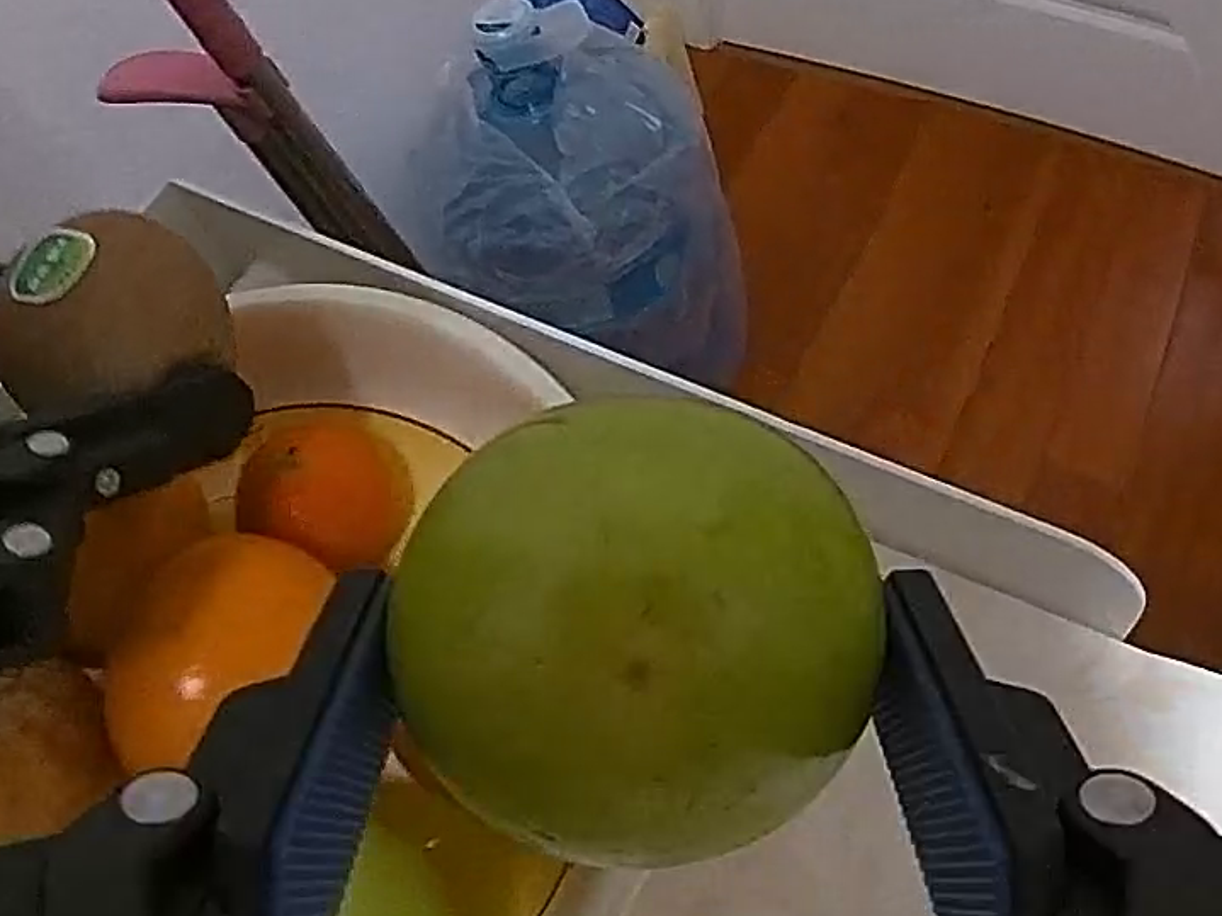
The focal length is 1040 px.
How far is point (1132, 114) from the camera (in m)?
1.123
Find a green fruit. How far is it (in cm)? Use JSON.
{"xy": [639, 602], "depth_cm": 9.0}
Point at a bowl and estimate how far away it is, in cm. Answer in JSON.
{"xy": [403, 357], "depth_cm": 23.8}
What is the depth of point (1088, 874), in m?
0.066
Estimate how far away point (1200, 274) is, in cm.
105.8
